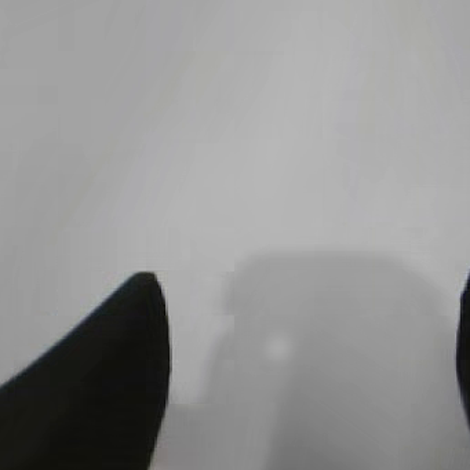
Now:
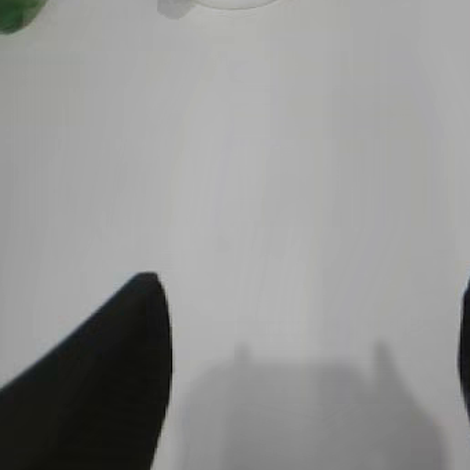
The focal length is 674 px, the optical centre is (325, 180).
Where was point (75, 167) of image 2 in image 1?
[200, 57]
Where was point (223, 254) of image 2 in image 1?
[333, 180]
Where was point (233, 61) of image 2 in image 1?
out of view
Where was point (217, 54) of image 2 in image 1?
out of view
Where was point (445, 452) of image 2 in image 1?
out of view
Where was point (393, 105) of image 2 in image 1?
out of view
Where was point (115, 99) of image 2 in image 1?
out of view
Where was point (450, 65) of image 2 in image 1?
out of view
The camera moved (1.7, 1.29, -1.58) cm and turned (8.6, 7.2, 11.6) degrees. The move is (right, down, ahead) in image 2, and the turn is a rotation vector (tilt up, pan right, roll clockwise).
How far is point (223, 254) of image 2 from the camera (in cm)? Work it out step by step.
In image 1: (333, 180)
Lens distortion: small
Without the rotation = (333, 180) rotated by (-8.6, -7.2, -11.6) degrees = (258, 289)
Shift in x = 258 - 223 = 35 px
Pixels from centre = 258 - 325 = -67 px
Depth = (focal length * move right - pixels from centre * move ahead) / shift = (674 * 1.7 - (-67) * (-1.58)) / 35 = (1145.8 - 105.86) / 35 = 1039.94 / 35 = 29.7 cm
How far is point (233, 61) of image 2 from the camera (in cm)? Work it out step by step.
In image 1: out of view, so can't triangulate
Depth ≈ 37.0 cm
